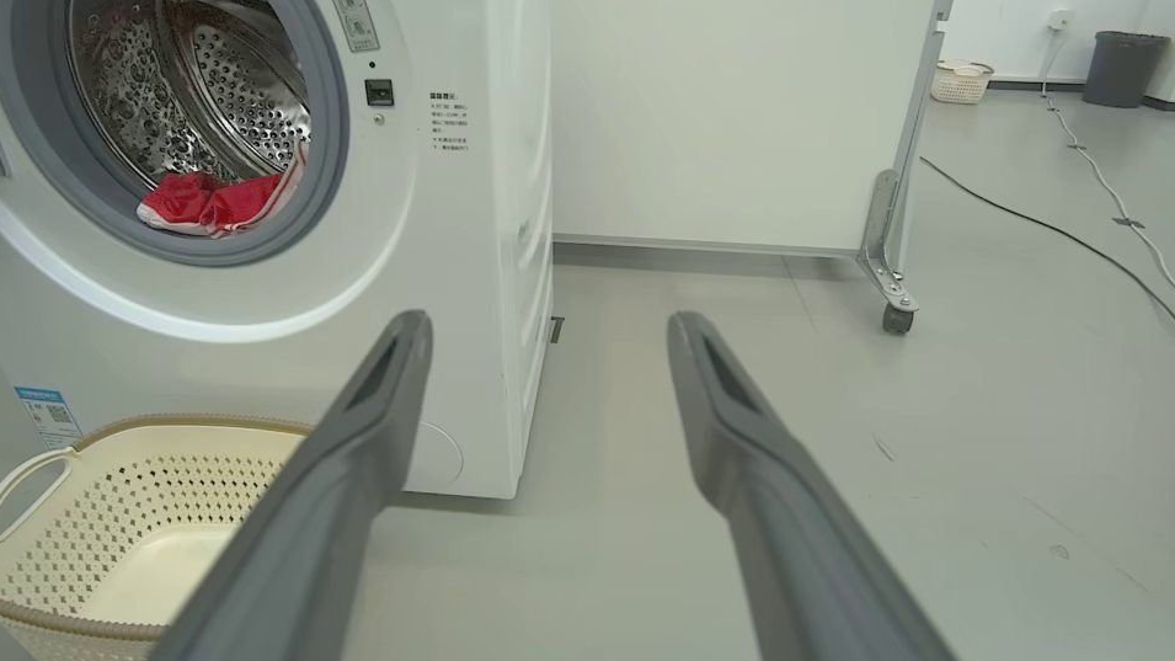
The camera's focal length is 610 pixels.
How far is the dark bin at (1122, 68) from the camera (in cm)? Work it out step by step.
Actual size ≈ 20.0 cm
Edge pixels: (1091, 61), (1152, 75)
Size in pixels = √((1152 - 1091)² + (75 - 61)²) = 63 px
Distance from the camera = focal length · actual size / size in pixels = 610 · 20.0 / 63 = 193.7 cm
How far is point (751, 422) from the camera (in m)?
0.081
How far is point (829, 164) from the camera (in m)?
0.976
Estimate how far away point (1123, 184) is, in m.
1.423
